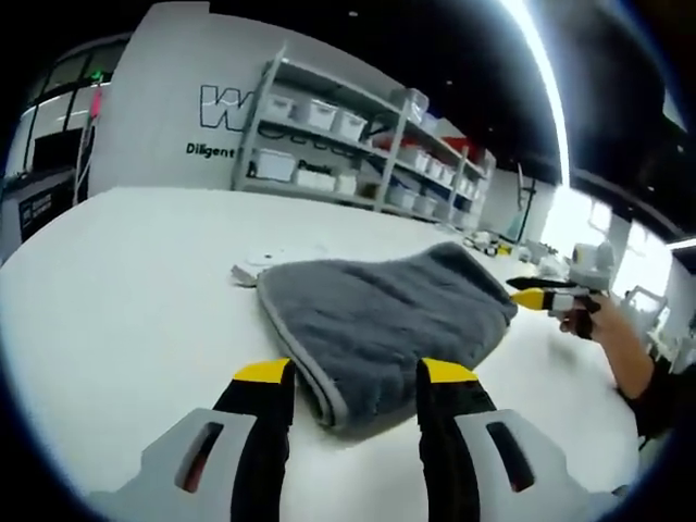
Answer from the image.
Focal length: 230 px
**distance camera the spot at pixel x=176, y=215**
350 millimeters

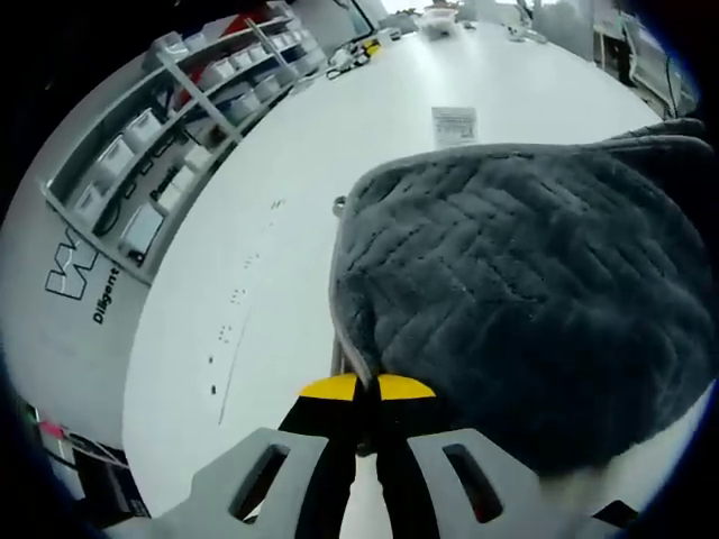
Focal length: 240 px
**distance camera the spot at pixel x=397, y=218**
138 millimeters

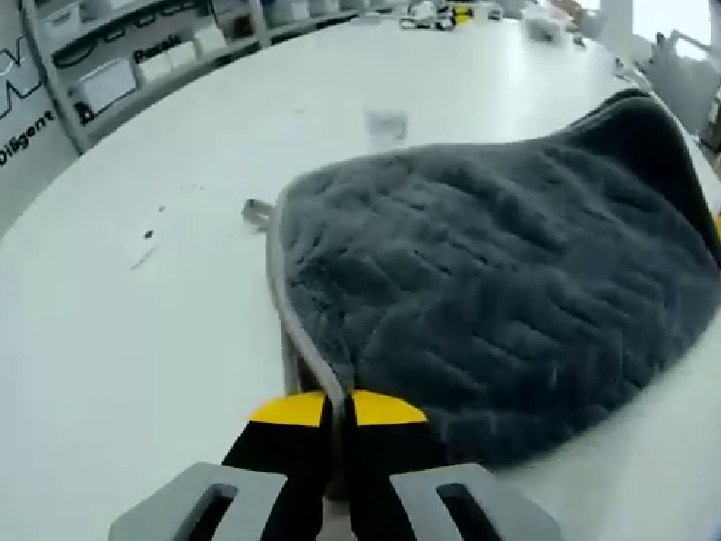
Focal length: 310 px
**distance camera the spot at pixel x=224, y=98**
451 millimeters

